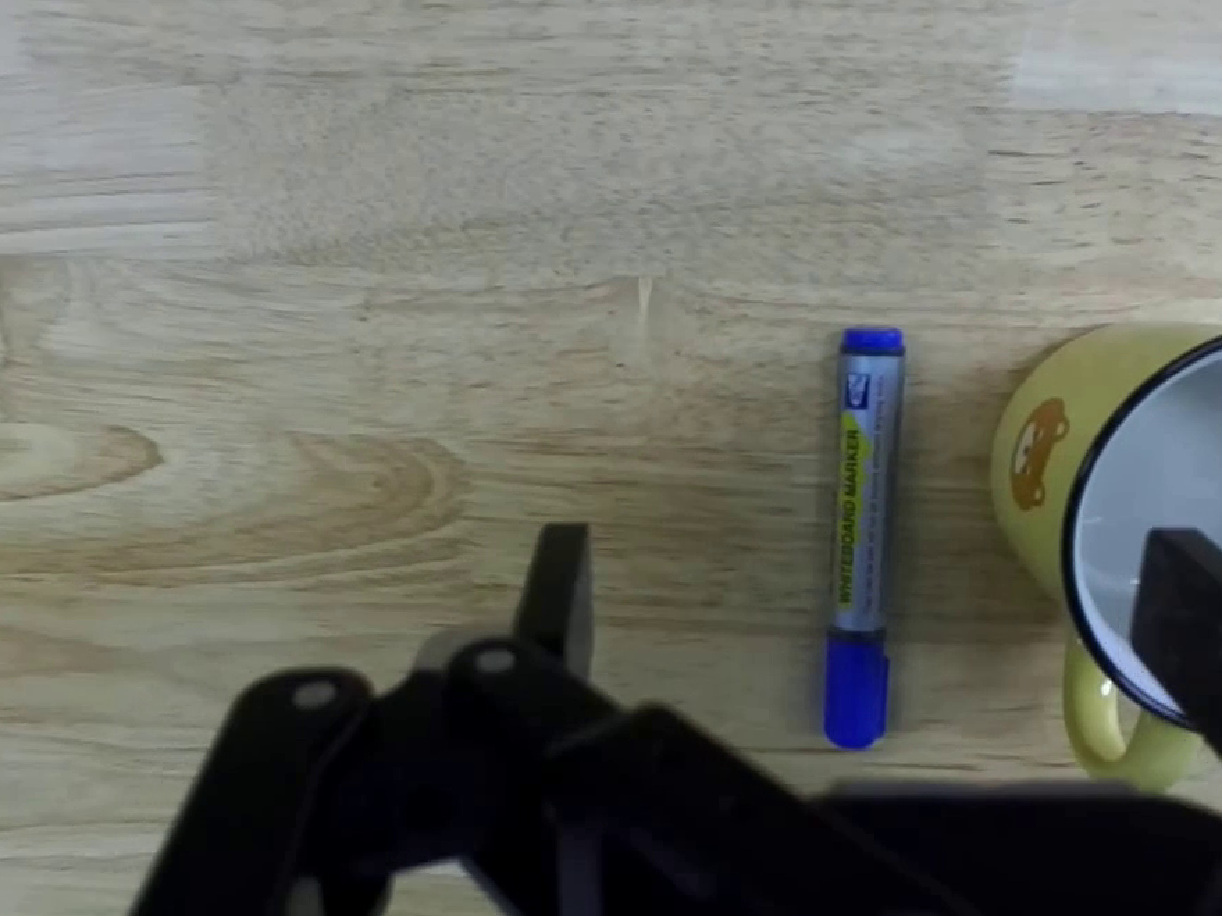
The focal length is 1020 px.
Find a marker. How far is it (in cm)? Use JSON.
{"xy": [857, 666], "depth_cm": 30.6}
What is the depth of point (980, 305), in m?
0.301
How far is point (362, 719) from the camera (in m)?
0.105
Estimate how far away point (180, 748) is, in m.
0.334
